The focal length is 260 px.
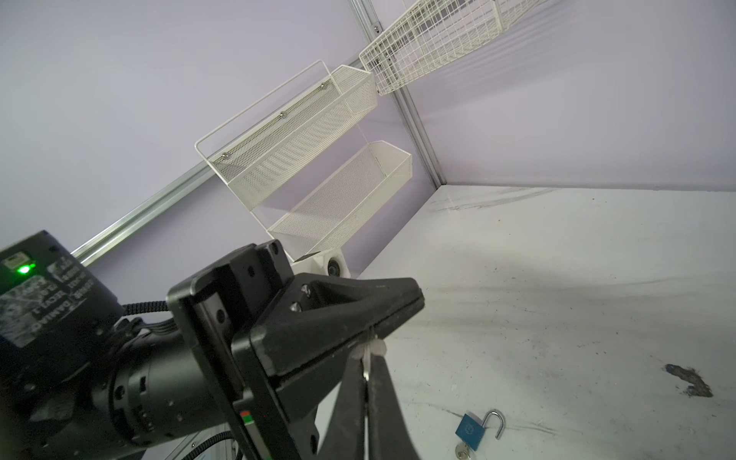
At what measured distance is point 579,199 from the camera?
1.532 feet

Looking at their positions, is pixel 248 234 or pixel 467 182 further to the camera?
pixel 467 182

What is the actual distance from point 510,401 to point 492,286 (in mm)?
166

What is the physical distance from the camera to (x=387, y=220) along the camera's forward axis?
0.74 metres

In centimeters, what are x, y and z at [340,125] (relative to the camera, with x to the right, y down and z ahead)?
(-4.4, -17.8, 50.4)

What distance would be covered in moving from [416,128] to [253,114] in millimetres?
433

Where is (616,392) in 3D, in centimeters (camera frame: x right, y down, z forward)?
(26.2, 16.5, 26.6)

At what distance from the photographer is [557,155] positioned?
0.51m

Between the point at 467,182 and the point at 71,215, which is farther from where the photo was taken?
the point at 467,182

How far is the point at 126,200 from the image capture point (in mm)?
450

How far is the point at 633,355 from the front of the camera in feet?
0.92

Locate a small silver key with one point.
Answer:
(376, 348)

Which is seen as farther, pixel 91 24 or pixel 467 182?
pixel 467 182

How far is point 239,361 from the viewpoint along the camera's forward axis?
10.6 cm

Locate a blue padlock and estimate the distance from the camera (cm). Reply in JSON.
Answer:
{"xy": [472, 430], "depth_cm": 30.0}

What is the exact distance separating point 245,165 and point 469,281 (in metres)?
0.47

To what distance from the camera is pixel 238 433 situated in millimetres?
110

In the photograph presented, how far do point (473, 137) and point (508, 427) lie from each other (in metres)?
0.55

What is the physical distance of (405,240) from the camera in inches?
26.44
